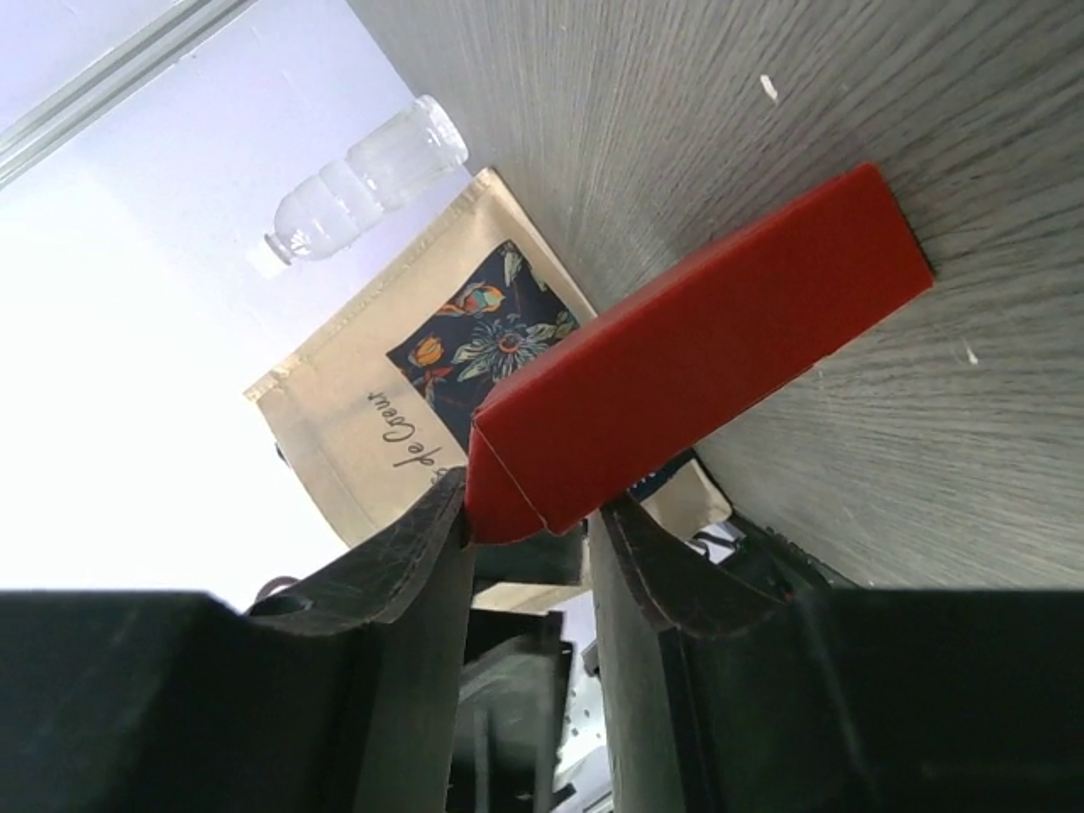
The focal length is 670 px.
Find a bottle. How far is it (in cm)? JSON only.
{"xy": [415, 148], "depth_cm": 55.4}
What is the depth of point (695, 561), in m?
0.092
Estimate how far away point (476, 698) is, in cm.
21.8
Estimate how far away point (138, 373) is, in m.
0.762
